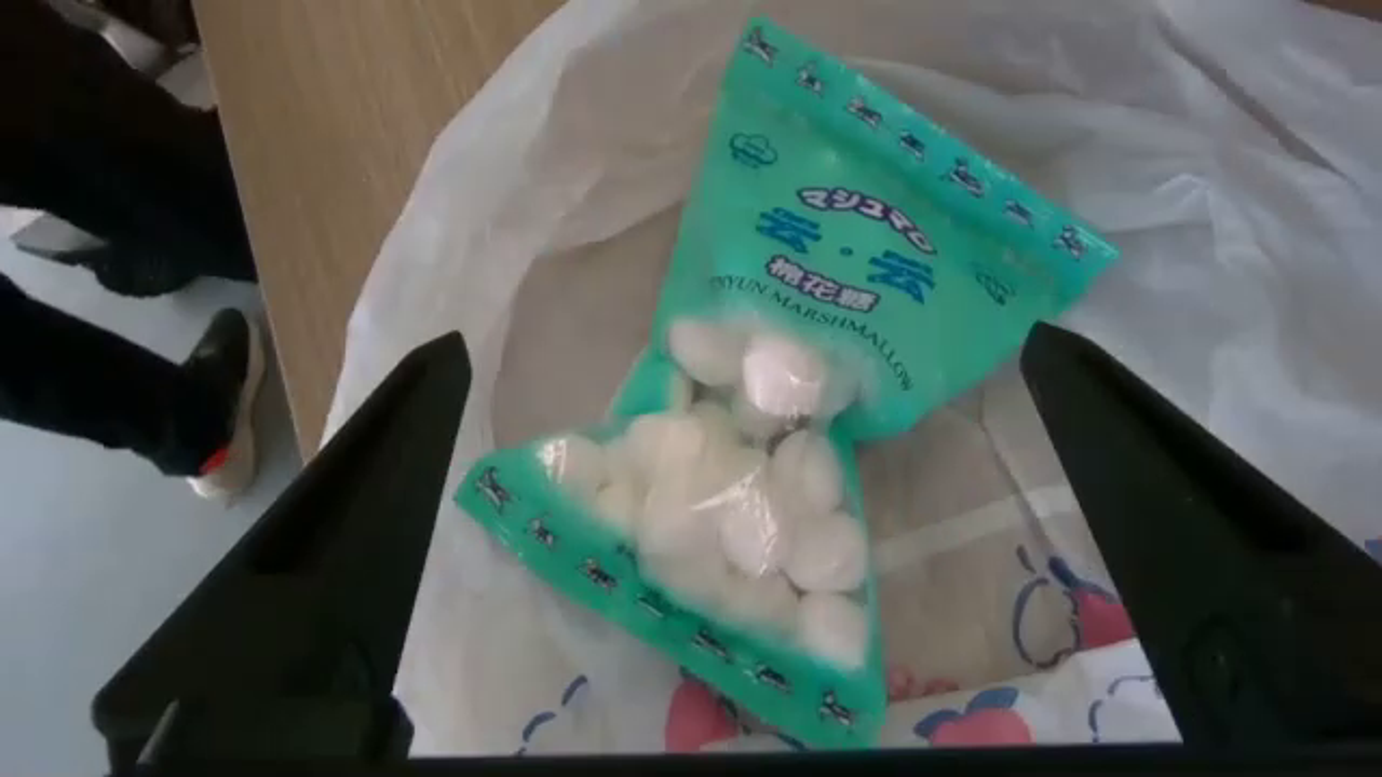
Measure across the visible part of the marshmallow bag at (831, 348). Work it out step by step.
Real size: about 16.9 cm
Endpoints: (649, 641), (960, 143)
Size in pixels = sqrt((960 - 649)^2 + (641 - 143)^2) = 587 px
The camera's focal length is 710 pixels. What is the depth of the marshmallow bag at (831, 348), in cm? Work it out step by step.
Distance from the camera = focal length * real size / size in pixels = 710 * 16.9 / 587 = 20.4 cm
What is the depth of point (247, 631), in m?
0.07
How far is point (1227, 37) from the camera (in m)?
0.18
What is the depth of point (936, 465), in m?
0.23
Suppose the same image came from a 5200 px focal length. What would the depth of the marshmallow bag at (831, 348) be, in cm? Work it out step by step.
Distance from the camera = focal length * real size / size in pixels = 5200 * 16.9 / 587 = 149.7 cm
